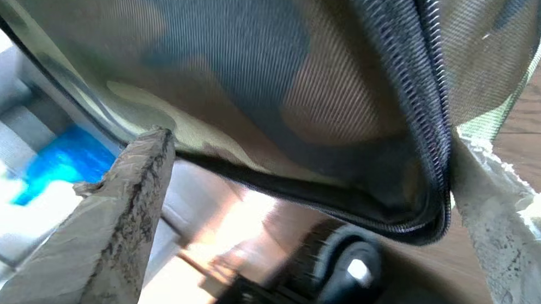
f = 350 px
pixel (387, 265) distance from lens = 22.2 inches.
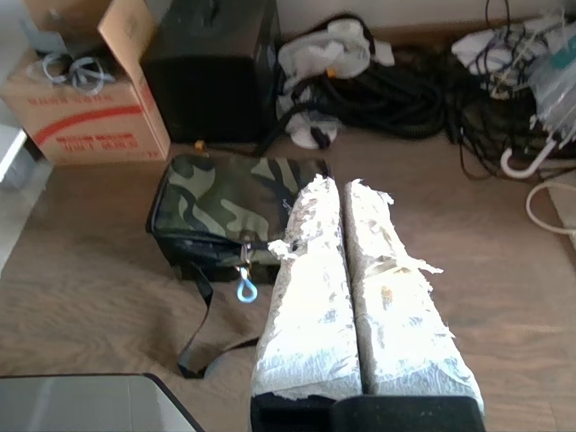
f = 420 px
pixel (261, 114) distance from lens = 40.8 inches.
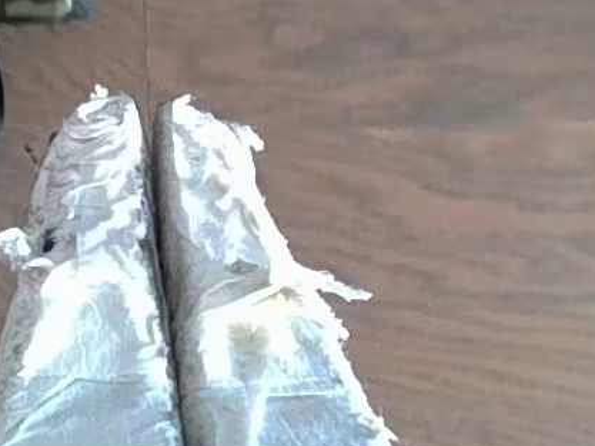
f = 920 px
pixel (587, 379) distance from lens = 27.7 inches.
